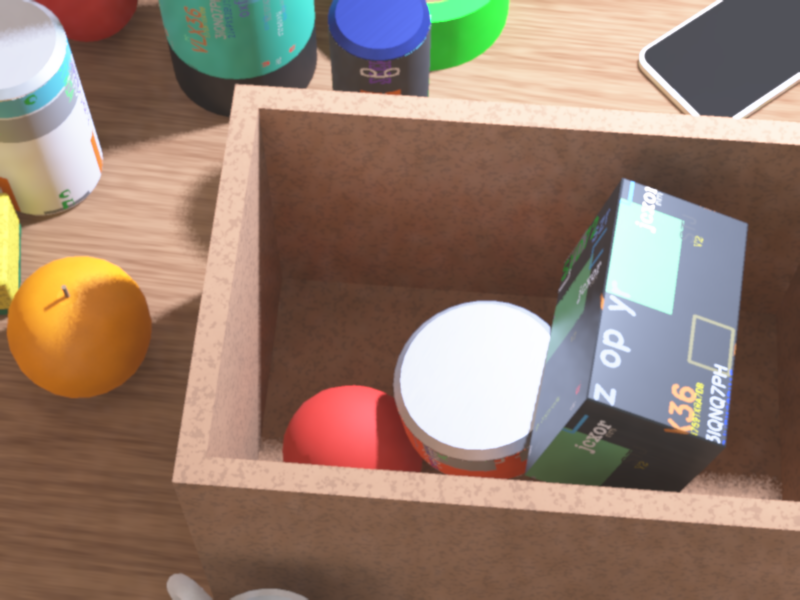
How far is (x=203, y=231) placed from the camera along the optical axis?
0.896 m

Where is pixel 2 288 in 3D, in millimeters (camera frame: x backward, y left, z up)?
(-844, 214, 6)

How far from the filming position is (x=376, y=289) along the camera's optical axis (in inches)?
34.45

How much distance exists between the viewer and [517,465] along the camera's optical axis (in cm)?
73.9

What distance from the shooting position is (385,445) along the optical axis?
0.761m

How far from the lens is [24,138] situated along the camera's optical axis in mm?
828

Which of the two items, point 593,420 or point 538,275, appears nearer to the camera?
point 593,420

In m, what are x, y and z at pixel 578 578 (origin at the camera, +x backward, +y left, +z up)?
(-0.711, -0.081, -0.127)

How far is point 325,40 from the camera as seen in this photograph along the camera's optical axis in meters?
0.959

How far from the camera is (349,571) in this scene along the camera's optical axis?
730 millimetres

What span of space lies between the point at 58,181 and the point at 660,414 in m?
0.389

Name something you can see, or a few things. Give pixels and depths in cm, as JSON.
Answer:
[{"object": "can", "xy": [473, 388], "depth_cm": 74.2}]

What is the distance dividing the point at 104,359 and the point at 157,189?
144mm

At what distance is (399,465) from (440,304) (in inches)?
5.26

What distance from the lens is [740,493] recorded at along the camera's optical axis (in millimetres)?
818

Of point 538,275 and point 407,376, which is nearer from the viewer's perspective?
point 407,376

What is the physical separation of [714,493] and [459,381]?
0.167 meters
